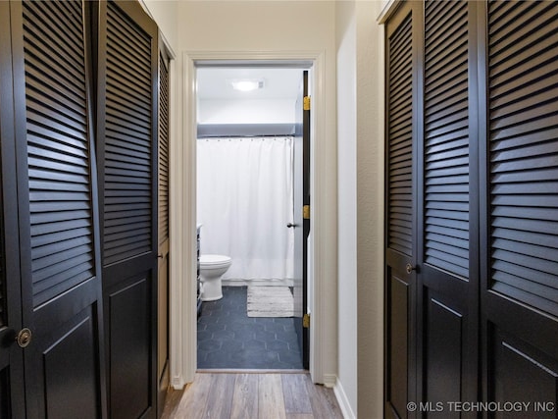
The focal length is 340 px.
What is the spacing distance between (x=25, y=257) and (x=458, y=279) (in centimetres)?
113

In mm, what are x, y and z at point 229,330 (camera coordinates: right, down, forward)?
(-430, 1056, 2945)

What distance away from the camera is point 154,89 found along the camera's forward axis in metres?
1.56

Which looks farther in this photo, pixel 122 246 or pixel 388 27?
pixel 388 27

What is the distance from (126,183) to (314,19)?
1.55 meters

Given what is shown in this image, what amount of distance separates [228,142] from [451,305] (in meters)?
3.73

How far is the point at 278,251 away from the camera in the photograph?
450 centimetres

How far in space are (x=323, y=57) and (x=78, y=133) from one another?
1.57 metres

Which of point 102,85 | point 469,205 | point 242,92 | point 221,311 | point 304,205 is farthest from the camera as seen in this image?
point 242,92

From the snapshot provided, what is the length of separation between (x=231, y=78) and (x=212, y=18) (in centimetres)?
155

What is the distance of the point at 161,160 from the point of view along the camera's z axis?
1.89m

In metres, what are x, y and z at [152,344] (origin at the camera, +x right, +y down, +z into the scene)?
(-0.60, 0.64, 1.59)

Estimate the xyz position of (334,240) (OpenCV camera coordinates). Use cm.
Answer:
(34, 19, 209)

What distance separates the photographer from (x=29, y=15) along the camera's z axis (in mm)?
764

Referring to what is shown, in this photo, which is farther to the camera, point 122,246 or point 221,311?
point 221,311

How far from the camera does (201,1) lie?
2069mm

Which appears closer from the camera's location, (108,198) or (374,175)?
(108,198)

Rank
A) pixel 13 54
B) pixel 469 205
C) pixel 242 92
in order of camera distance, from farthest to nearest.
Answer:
pixel 242 92 > pixel 469 205 > pixel 13 54

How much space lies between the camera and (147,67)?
149cm

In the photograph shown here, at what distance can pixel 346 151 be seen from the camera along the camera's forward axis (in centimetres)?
181

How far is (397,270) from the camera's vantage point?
148 cm

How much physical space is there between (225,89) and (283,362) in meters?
2.99

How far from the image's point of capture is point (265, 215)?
4.47m
